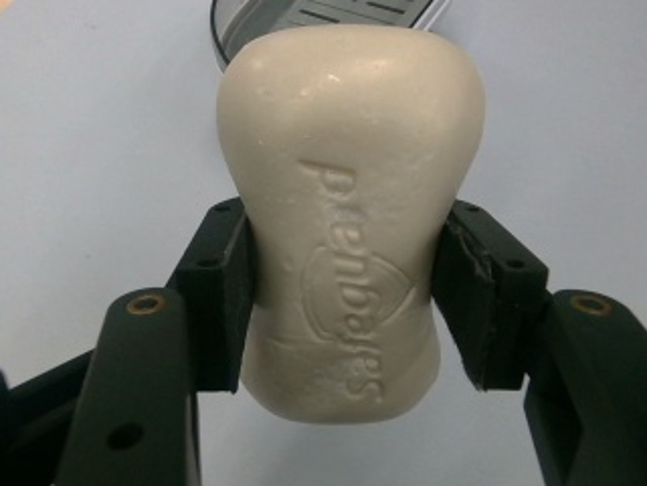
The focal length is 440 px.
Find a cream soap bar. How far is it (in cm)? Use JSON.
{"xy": [352, 100], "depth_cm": 8.1}
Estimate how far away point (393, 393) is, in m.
0.099
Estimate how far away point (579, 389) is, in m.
0.061
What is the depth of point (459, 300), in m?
0.089
